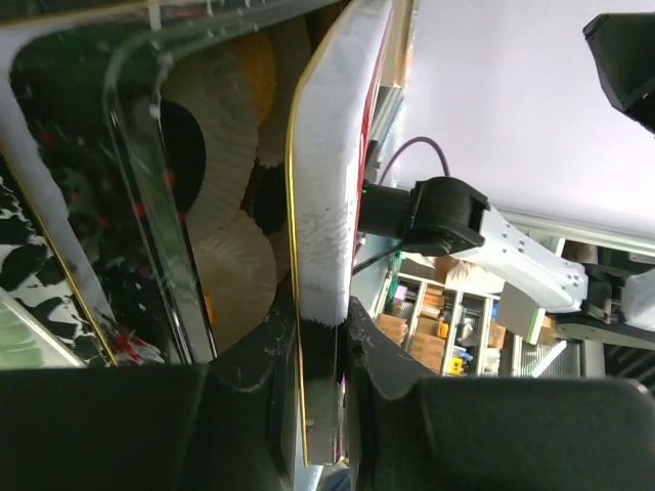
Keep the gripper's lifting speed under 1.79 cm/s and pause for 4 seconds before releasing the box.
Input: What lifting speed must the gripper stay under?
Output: The gripper must stay under 1.79 cm/s.
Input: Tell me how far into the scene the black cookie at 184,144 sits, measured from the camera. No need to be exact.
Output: 6 inches
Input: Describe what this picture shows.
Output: A dark gripper is holding a gold-edged box with pale ruffled rounds on its face, with a robot arm and cluttered shelves in the background.
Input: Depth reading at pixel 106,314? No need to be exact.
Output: 5 inches
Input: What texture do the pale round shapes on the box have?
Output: Ruffled, with fine pleats
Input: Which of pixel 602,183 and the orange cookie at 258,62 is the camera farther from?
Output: Pixel 602,183
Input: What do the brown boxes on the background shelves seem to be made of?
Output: They seem to be made of cardboard.
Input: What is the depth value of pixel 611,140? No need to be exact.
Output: 25 inches
